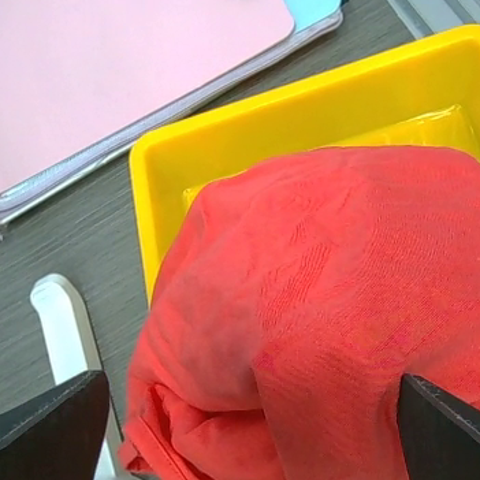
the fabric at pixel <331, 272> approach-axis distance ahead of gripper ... 1.5 inches
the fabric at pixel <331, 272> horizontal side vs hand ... Right
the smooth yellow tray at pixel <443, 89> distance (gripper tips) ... 11.9 inches
